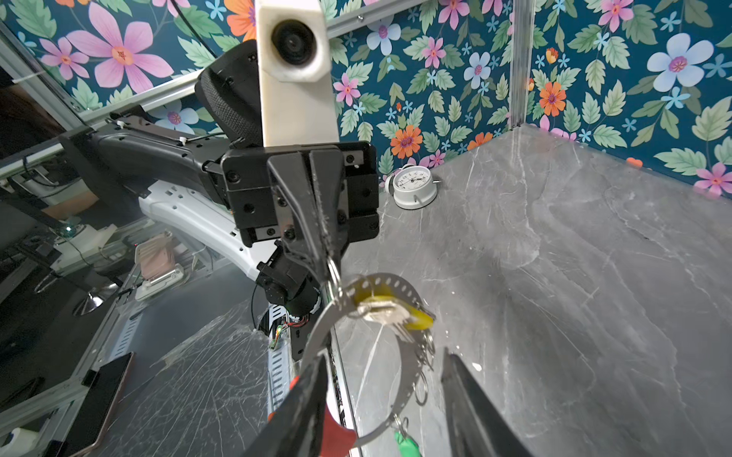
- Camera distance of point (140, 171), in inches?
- 12 inches
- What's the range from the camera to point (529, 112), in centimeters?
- 81 centimeters
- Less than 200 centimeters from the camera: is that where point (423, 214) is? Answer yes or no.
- yes
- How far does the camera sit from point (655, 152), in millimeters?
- 541 millimeters
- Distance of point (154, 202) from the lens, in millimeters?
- 362 millimeters
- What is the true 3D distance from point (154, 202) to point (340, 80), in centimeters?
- 46 centimeters
